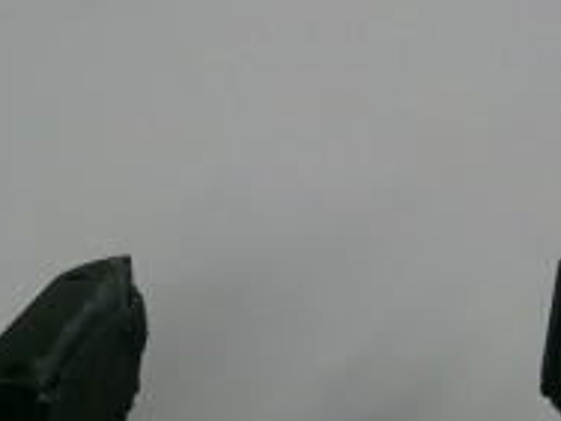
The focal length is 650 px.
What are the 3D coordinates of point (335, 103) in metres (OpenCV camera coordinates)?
(0.020, -0.038, 0.236)

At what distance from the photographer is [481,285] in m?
0.191

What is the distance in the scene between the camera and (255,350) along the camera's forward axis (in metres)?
0.172

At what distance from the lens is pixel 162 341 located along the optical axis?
0.172m

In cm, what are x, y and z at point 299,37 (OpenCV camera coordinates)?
(0.8, -6.7, 25.7)

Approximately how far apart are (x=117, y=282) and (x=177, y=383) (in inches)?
3.16

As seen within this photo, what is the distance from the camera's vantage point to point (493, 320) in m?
0.183

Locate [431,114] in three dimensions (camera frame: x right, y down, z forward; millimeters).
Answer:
(54, -34, 234)

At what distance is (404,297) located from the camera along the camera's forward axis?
7.32 inches

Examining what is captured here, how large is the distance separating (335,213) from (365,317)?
3.8 cm

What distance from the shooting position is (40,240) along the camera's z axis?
7.49 inches

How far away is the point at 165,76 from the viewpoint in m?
0.239

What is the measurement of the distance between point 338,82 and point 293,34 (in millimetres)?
31

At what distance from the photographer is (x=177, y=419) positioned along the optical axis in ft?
0.521

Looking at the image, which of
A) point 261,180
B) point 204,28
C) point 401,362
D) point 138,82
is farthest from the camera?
point 204,28

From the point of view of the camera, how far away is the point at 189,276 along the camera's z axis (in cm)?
18.6

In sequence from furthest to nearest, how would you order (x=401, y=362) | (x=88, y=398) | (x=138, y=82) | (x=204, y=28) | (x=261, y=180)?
(x=204, y=28) > (x=138, y=82) > (x=261, y=180) > (x=401, y=362) > (x=88, y=398)

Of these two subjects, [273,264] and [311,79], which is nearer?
[273,264]

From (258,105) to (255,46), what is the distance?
0.109ft

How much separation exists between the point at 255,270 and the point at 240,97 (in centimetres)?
7.3

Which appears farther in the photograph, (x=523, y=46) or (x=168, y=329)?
(x=523, y=46)

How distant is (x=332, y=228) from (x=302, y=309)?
0.030 meters
